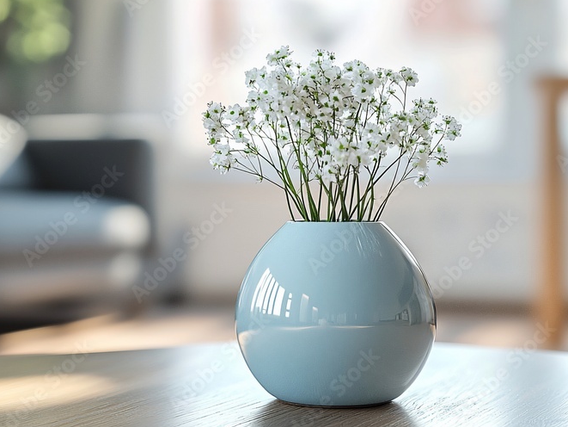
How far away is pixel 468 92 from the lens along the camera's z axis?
286 centimetres

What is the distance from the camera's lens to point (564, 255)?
2684mm

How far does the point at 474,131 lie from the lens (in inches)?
112

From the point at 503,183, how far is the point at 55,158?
1470 mm

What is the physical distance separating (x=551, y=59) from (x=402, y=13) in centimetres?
53

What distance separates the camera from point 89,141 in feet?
9.57

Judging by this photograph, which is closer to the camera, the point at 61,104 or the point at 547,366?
the point at 547,366

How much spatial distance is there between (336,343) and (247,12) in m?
2.57

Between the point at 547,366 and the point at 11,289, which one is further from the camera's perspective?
the point at 11,289

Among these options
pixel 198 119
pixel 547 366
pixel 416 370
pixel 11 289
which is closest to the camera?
pixel 416 370

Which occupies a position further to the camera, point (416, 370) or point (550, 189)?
point (550, 189)

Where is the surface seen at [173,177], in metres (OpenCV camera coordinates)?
(-0.41, -0.13, 3.27)

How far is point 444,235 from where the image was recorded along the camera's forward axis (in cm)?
286

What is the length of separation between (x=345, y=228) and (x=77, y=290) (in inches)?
81.1

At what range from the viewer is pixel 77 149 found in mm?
2940

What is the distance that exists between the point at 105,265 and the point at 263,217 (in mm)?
608

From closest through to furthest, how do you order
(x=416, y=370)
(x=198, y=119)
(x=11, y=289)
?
(x=416, y=370), (x=11, y=289), (x=198, y=119)

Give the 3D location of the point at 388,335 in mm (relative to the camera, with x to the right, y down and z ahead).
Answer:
(90, 104, 764)

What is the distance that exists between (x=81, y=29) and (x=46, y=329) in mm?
1201

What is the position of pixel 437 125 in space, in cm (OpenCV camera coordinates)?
(14, -8, 80)

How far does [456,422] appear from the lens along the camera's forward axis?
27.8 inches

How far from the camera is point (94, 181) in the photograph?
9.47ft

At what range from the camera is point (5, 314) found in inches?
104
